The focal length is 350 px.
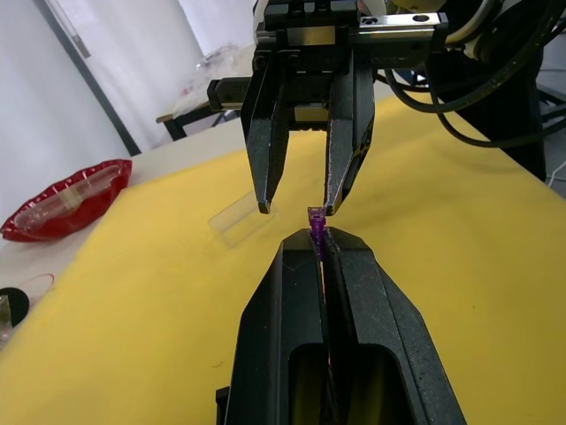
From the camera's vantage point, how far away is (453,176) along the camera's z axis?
30.5cm

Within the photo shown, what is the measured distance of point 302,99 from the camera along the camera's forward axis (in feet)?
0.553

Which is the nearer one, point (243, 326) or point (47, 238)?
point (243, 326)

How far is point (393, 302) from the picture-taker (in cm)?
6.7

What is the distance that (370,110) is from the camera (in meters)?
0.140

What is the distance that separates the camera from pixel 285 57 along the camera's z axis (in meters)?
0.156

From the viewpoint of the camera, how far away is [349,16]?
0.144m

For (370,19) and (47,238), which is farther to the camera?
(47,238)

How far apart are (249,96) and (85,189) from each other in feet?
1.934

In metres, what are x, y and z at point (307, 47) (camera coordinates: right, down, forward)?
(0.011, -0.071, 0.154)

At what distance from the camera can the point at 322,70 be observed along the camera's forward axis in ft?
0.520

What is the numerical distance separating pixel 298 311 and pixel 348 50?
127 millimetres

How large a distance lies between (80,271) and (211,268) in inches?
8.34

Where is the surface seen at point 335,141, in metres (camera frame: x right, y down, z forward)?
(0.019, -0.025, 0.129)

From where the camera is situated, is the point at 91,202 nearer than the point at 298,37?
No

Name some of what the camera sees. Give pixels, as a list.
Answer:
- clear cover (240, 218)

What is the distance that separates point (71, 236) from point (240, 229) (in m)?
0.371

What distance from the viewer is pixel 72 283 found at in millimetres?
413
